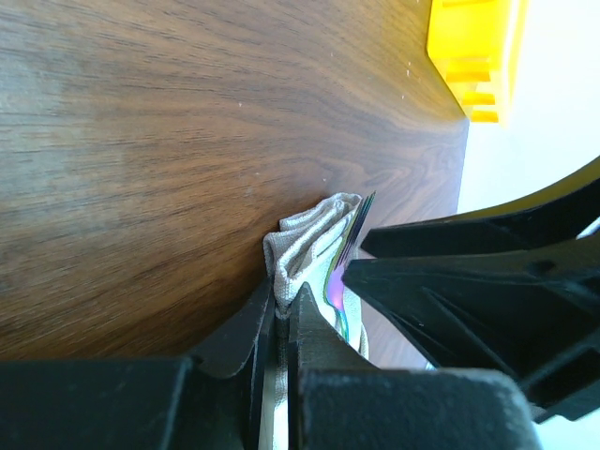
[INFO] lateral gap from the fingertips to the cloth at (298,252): Right by 0.5cm
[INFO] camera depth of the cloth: 13.5cm
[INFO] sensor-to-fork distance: 16.0cm
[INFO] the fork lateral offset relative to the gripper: Right by 2.1cm
